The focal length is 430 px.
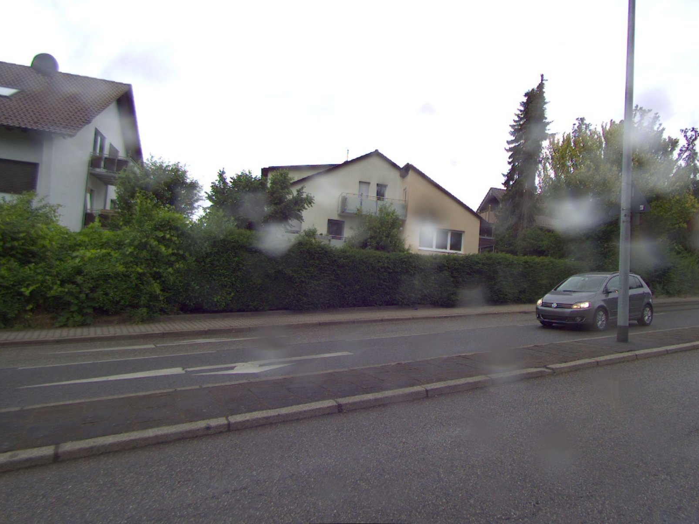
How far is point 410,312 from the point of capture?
15096mm

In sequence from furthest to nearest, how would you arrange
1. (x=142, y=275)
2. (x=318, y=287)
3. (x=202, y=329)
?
(x=318, y=287) → (x=142, y=275) → (x=202, y=329)

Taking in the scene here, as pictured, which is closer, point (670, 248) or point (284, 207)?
point (284, 207)

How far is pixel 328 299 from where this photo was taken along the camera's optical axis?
615 inches

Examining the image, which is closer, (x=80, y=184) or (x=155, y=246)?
(x=155, y=246)

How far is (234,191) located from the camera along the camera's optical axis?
23.6 meters

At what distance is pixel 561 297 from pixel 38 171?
2073cm

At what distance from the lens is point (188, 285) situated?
513 inches

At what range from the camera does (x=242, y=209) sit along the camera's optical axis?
24.5 meters

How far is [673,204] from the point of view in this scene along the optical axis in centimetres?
2643

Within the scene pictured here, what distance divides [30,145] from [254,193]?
9922mm

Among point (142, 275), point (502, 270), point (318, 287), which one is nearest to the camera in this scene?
point (142, 275)

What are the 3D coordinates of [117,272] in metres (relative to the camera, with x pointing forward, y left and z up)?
(12.16, 6.48, -0.28)

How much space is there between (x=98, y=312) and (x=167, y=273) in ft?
6.73

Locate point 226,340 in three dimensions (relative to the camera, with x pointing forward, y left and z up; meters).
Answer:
(13.77, 3.92, -2.42)

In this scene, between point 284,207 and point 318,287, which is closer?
point 318,287

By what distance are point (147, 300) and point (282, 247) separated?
442 cm

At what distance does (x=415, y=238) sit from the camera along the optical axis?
28675mm

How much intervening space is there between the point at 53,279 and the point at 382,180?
22056 millimetres

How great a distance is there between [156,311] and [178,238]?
2172mm

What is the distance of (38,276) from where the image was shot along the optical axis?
11.2m

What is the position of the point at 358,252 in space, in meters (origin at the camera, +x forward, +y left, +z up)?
(16.35, -0.32, 0.34)

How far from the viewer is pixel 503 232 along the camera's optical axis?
31.3m
